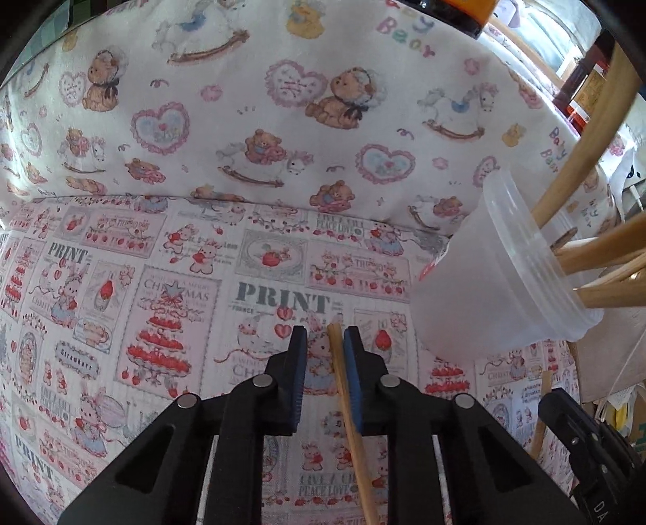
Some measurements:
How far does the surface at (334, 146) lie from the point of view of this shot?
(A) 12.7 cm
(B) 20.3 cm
(A) 12.7 cm
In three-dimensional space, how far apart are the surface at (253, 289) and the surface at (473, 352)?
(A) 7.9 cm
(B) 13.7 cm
(B) 13.7 cm
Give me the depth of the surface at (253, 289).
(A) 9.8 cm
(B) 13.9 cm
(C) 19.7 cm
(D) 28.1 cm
(B) 13.9 cm
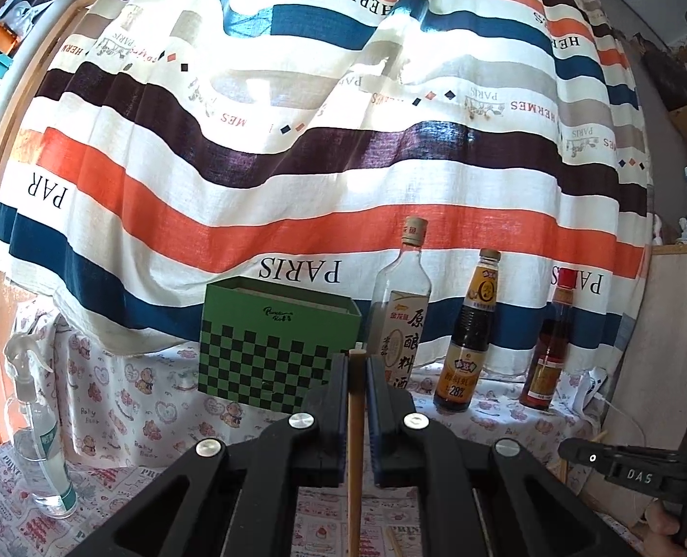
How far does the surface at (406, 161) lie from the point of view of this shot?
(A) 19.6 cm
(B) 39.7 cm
(B) 39.7 cm
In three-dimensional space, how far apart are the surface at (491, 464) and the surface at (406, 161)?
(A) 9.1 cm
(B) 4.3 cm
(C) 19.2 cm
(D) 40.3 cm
(D) 40.3 cm
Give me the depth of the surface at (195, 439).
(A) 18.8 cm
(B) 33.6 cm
(B) 33.6 cm
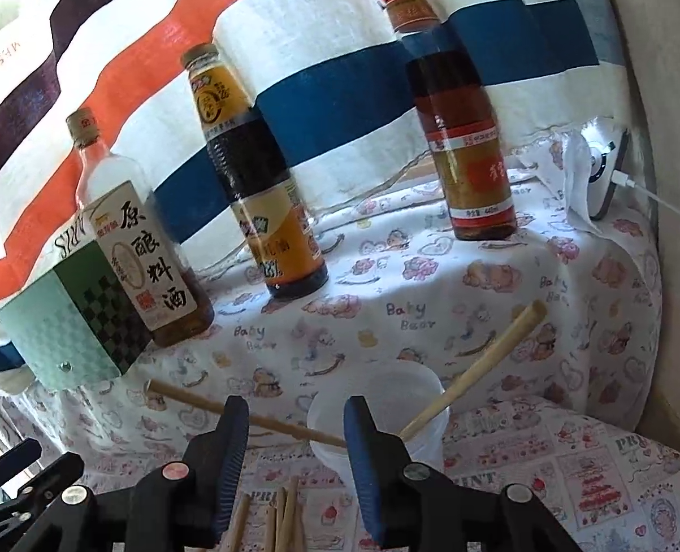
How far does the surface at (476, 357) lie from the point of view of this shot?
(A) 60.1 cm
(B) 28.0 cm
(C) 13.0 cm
(B) 28.0 cm
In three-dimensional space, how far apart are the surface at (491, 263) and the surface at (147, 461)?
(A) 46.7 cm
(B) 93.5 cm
(A) 46.7 cm
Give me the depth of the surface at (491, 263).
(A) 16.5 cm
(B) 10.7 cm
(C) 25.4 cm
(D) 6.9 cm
(C) 25.4 cm
